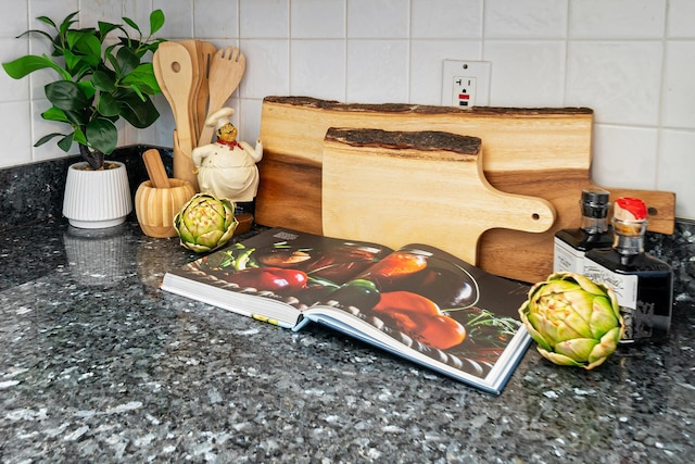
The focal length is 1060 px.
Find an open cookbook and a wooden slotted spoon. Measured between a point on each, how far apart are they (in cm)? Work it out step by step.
Open cookbook: pixel (370, 300), depth ≈ 120.2 cm
Wooden slotted spoon: pixel (222, 84), depth ≈ 160.7 cm
Difference across the image ≈ 37.2 cm
Depth difference = 160.7 − 120.2 = 40.5 cm
Distance = √(difference across the image² + depth difference²) = √(37.2² + 40.5²) = 55.0 cm
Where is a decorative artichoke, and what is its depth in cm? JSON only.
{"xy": [573, 320], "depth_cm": 109.6}
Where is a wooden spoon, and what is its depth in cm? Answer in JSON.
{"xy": [178, 87], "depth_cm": 157.3}
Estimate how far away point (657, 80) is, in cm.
127.0
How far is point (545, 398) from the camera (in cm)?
107.1
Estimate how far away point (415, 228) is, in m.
1.399
